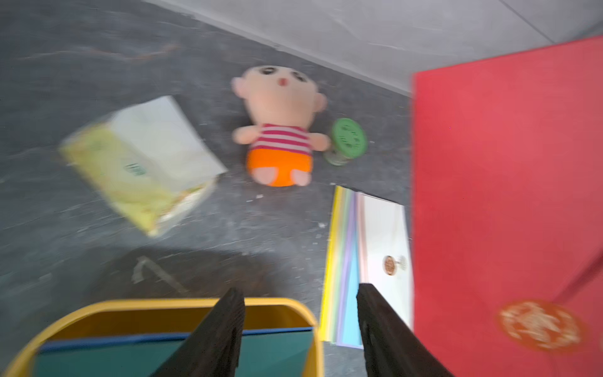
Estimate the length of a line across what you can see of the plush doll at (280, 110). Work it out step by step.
Physical span ≈ 15.9 cm
Opposite edges: (280, 67), (281, 186)
Apparent span = √((281 - 280)² + (186 - 67)²) = 119 px
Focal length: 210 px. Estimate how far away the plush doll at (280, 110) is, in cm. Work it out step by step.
Depth = focal length · physical span / apparent span = 210 · 15.9 / 119 = 28.1 cm
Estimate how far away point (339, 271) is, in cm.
33.5
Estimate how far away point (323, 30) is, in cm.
43.9
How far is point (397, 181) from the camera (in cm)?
45.6
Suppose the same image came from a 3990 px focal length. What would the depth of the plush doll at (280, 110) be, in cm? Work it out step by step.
Depth = focal length · physical span / apparent span = 3990 · 15.9 / 119 = 533.1 cm
